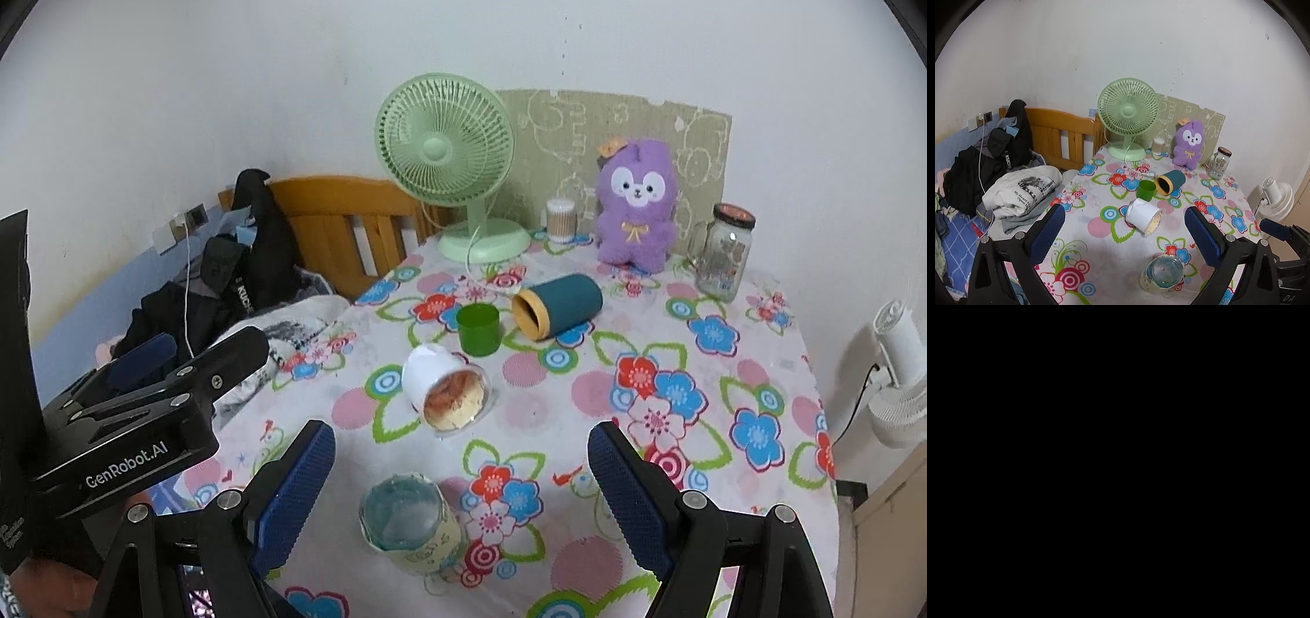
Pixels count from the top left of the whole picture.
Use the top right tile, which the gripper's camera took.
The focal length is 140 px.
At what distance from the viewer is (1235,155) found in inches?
24.70

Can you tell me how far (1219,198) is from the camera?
45.8 centimetres

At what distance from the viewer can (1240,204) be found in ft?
1.41

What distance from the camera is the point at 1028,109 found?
73.8 cm

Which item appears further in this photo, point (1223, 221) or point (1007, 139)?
point (1007, 139)

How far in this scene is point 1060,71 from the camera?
2.061 ft

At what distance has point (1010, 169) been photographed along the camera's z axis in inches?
25.64

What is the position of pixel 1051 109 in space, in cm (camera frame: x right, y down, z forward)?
(-43.6, -32.8, 74.7)

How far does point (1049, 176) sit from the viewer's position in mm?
611

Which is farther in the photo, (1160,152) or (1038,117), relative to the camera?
(1038,117)

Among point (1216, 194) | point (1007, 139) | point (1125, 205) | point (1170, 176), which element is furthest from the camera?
point (1007, 139)

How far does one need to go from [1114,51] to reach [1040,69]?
1.572 feet

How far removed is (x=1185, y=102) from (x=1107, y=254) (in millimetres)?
667

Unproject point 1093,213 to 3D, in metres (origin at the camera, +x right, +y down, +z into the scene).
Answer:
(-0.077, 0.127, 0.350)

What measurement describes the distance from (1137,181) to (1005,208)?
50.9 cm

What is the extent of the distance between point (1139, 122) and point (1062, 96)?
1.658 feet

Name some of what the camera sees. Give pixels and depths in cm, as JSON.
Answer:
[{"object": "cup", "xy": [1162, 274], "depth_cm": 17.1}]

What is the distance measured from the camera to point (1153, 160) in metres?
0.64
